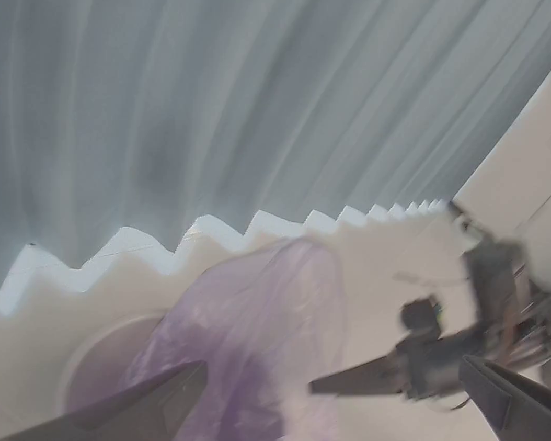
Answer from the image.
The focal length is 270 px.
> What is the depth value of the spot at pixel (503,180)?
62.4 in
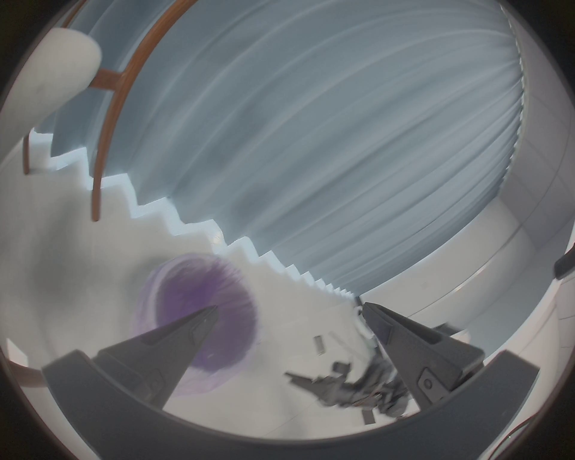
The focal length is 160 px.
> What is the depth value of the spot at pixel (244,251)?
31.0 in
